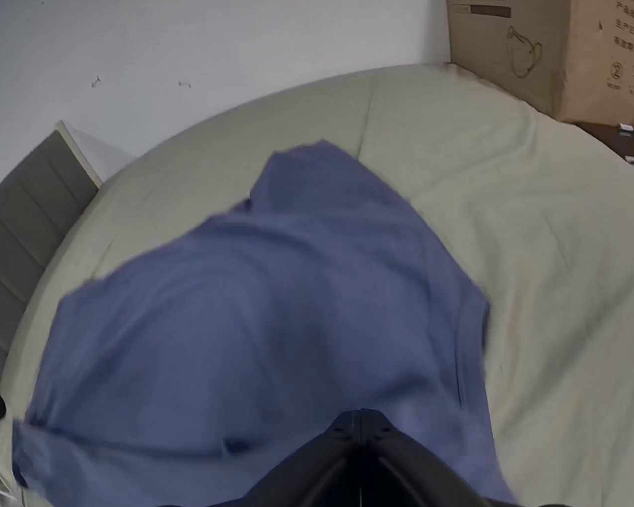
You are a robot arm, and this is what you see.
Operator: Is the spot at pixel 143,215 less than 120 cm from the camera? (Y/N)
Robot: Y.
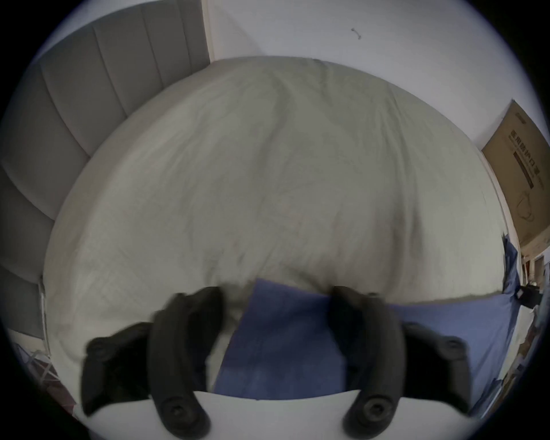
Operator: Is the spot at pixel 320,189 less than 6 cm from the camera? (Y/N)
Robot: N.
